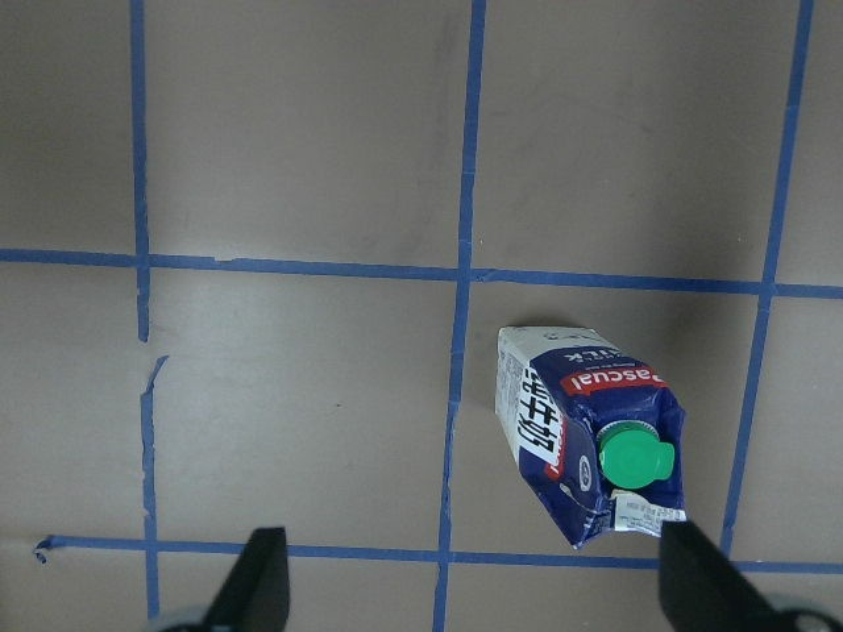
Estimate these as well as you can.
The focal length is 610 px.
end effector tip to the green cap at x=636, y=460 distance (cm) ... 16.6
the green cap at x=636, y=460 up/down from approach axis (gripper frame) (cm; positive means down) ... 2.8
